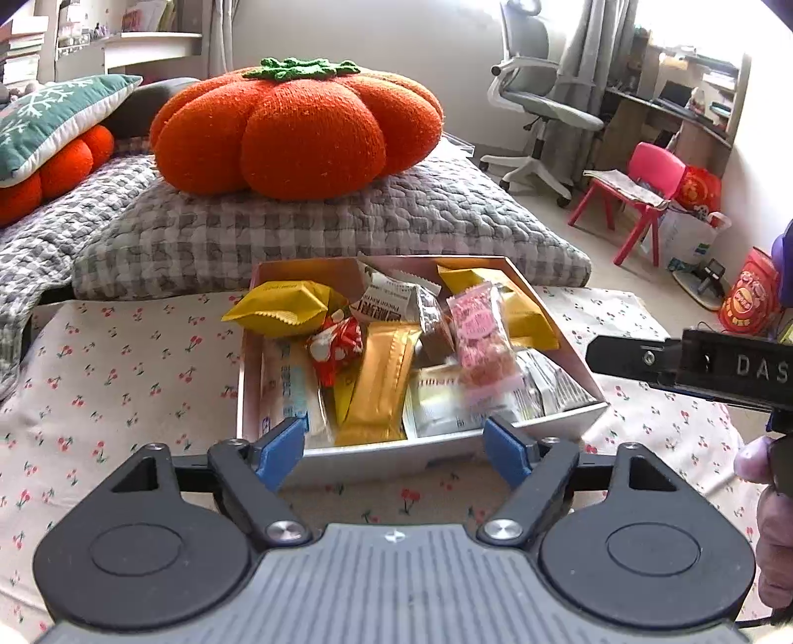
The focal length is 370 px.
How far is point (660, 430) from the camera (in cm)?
27.7
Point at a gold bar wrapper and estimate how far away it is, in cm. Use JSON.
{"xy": [372, 419], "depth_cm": 22.3}
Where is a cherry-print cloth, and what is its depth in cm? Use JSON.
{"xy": [114, 376], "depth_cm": 25.7}
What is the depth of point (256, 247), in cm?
34.4
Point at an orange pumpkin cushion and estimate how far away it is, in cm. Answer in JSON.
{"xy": [293, 128], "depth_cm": 28.4}
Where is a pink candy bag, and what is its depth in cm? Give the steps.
Position in the image: (491, 372)
Opposite edges: (457, 348), (508, 335)
Size in the image = sqrt((508 - 457)**2 + (348 - 335)**2) = 53 px
Physical size ~ 3.5 cm
Distance = focal length * physical size / size in the image = 370 * 3.5 / 53 = 24.4 cm
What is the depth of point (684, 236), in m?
1.19
